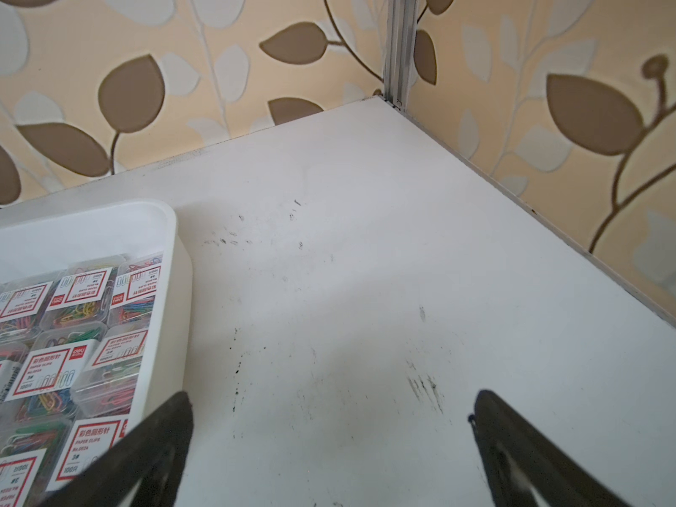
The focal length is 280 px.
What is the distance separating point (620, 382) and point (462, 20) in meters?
0.435

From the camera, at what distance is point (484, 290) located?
0.268m

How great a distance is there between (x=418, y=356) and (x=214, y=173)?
36.6 centimetres

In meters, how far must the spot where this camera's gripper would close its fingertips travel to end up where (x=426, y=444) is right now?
0.139

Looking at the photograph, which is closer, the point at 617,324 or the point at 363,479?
the point at 363,479

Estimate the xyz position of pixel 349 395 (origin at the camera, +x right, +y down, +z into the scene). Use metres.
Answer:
(0.008, 0.101, 0.219)

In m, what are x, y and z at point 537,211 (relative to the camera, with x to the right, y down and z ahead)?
(0.270, -0.054, 0.393)

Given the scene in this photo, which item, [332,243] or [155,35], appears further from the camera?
[155,35]

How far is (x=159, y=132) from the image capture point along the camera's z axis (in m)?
0.444

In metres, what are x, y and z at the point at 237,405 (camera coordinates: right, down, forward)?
(-0.078, 0.110, 0.219)

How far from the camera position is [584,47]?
0.286 m

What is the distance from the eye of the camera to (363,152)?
42.6cm

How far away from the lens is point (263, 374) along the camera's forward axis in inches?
9.16

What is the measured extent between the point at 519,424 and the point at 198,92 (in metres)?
0.523

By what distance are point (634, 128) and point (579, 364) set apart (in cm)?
21.7

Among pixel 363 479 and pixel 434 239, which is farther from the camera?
pixel 434 239

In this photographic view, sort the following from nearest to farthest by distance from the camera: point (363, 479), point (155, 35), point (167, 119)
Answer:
1. point (363, 479)
2. point (155, 35)
3. point (167, 119)

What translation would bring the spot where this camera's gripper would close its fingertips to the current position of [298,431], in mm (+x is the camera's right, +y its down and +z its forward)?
(-27, 71, 110)

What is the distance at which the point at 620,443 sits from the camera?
0.191m

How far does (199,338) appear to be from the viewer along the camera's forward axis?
0.836 feet

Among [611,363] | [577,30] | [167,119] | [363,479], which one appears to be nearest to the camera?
[363,479]

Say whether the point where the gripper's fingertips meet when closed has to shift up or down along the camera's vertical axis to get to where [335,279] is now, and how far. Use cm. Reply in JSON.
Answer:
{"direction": "up", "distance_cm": 2.5}

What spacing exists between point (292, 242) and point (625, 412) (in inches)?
11.75

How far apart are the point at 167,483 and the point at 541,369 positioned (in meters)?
0.249

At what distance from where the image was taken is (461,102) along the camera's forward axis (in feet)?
1.475

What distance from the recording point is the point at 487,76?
1.288ft

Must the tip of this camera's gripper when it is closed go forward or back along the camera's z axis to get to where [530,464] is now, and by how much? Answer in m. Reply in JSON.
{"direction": "back", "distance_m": 0.022}
